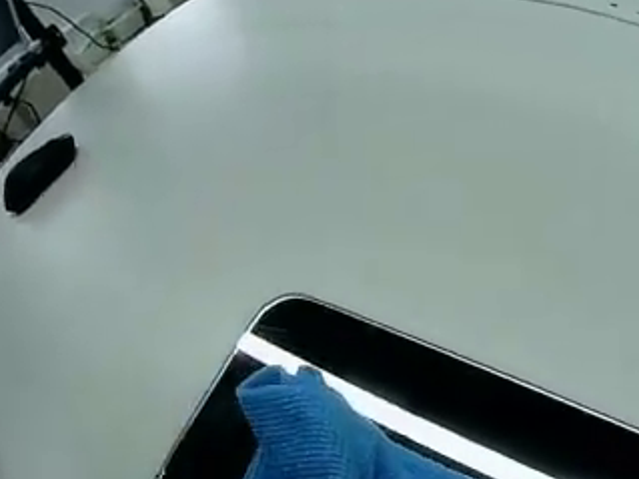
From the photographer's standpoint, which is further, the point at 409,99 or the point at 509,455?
the point at 409,99

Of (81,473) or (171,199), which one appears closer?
(81,473)

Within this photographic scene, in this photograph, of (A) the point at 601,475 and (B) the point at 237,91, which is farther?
(B) the point at 237,91

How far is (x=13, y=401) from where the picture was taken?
204mm

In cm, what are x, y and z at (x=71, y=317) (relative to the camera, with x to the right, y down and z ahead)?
(-15.6, 4.2, 22.8)

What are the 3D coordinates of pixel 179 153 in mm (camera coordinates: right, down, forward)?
(-103, -67, 300)

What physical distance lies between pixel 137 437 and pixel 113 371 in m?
0.043

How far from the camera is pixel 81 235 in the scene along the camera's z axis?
28.3cm

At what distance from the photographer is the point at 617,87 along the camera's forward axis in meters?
0.221

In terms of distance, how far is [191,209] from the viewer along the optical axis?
0.249 m

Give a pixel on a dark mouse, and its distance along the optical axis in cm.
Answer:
(37,173), 36.5 cm

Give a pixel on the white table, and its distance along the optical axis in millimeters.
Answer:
(459,143), 217 millimeters

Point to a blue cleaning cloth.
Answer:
[329,463]

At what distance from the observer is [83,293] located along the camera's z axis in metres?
0.238

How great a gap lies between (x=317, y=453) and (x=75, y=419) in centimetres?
15.8

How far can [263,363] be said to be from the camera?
0.161 m

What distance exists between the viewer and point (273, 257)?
0.663ft

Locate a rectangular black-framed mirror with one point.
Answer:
(599, 443)

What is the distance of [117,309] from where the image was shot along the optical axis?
0.217 metres

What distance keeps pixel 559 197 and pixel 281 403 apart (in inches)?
6.18

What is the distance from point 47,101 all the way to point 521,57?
1.517 m
